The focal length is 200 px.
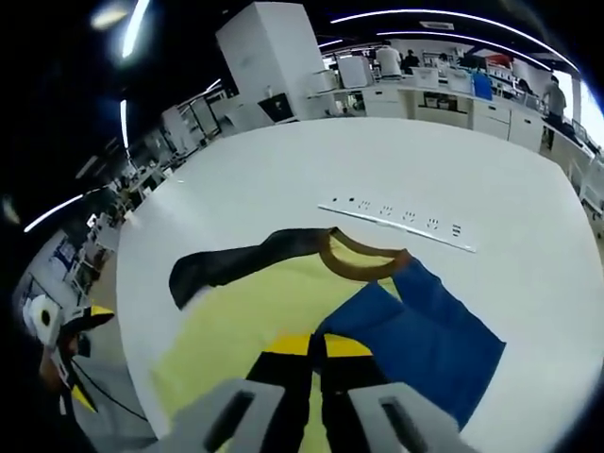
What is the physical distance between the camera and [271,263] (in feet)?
1.037

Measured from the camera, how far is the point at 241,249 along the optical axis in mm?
366

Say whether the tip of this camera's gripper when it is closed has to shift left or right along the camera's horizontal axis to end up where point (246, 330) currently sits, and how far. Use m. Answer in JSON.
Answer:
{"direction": "left", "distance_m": 0.105}

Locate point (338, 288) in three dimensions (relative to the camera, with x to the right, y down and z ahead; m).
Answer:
(0.034, 0.062, 0.257)

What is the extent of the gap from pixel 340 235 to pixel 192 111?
263.50 inches

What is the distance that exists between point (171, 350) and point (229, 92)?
3595 millimetres

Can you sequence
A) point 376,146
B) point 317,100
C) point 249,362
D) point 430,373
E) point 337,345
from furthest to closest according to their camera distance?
point 317,100 > point 376,146 > point 249,362 > point 430,373 > point 337,345

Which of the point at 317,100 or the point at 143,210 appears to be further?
the point at 317,100

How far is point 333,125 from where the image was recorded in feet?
2.448

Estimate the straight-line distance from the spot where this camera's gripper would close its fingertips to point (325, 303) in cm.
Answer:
12.3

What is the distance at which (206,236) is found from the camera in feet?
1.480

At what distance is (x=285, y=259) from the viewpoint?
0.314m

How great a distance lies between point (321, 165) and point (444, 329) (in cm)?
47.6

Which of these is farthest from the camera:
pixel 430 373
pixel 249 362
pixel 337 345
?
pixel 249 362

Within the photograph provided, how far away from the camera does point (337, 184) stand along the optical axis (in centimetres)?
42.9

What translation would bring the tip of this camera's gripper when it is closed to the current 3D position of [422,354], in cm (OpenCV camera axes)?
(9.7, 5.7, 2.4)

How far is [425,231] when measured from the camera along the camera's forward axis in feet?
0.915

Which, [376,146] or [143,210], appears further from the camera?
[143,210]

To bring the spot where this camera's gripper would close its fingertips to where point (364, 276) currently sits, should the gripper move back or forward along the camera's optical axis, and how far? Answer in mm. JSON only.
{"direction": "forward", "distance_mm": 127}

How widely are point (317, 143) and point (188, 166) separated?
1.135m

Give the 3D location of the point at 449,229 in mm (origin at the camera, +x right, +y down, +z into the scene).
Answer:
(220, -19, 266)

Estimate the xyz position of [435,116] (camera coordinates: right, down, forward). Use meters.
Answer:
(2.358, -2.404, 2.718)

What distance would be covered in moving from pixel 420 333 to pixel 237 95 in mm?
3567

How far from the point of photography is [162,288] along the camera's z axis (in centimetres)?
37.2

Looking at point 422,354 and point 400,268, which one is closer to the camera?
point 422,354

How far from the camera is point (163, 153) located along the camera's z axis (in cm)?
414.3

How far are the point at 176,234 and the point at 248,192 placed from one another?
0.914 feet
